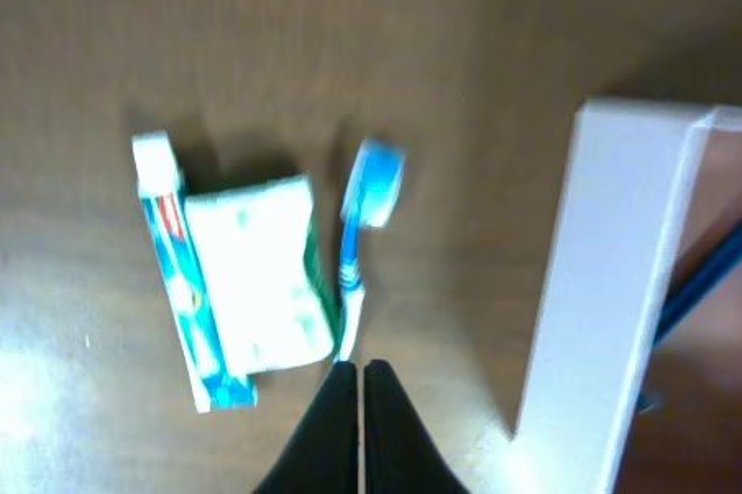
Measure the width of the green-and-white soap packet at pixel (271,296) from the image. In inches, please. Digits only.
2.1
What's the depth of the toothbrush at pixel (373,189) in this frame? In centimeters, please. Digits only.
25.3
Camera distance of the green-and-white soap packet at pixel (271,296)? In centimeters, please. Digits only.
24.7
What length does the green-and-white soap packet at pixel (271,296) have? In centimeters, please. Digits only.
8.6
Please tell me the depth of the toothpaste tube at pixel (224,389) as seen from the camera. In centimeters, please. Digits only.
27.2
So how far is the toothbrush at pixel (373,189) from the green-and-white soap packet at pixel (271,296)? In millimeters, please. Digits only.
69
